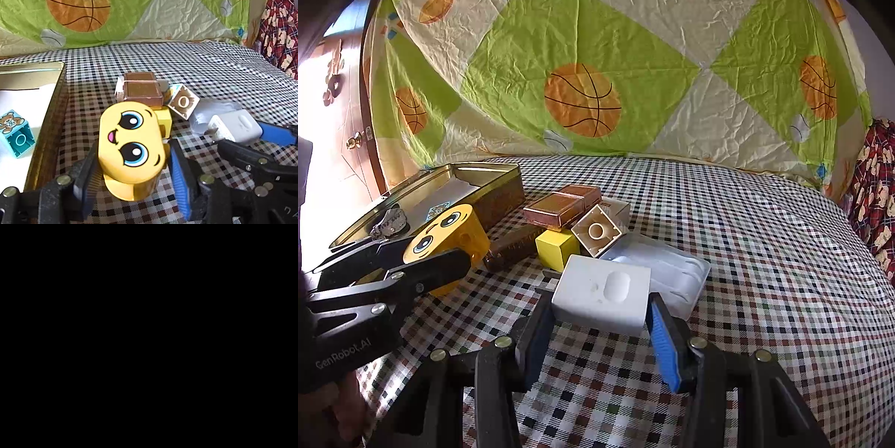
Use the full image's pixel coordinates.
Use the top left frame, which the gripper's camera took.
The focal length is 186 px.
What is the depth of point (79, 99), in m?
0.267
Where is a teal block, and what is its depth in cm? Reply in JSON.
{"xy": [14, 134], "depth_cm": 15.2}
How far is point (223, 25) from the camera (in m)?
0.567
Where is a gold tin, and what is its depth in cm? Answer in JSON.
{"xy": [43, 133], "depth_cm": 13.9}
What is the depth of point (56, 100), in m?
0.190
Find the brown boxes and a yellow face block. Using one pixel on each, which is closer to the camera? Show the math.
Brown boxes: at (140, 91), depth ≈ 21.0 cm
Yellow face block: at (129, 148), depth ≈ 10.3 cm
Depths: 10.3 < 21.0
Closer to the camera: yellow face block
